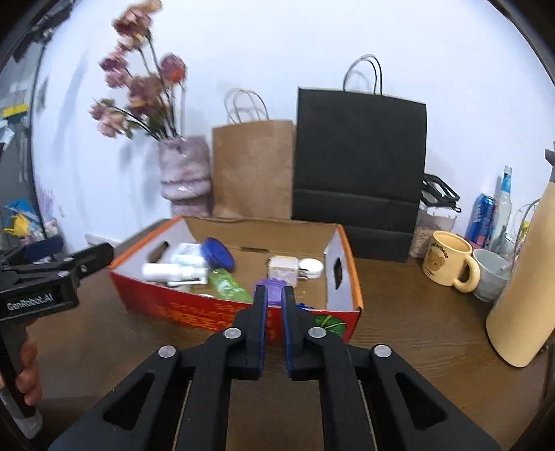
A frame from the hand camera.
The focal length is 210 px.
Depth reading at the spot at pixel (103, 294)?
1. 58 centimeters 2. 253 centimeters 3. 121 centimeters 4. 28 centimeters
4
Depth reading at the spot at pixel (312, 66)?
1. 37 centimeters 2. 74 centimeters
1
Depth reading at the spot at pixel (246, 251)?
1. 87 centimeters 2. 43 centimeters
2
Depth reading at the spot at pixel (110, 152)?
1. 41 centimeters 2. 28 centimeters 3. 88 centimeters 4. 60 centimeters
4
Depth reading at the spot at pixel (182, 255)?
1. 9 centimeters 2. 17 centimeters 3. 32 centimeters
3
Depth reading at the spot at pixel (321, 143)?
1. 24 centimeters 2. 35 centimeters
2
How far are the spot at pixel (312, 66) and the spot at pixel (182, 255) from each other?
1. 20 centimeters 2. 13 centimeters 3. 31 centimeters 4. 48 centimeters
4
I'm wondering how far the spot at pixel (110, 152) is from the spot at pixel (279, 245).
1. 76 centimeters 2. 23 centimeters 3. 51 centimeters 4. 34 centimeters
1
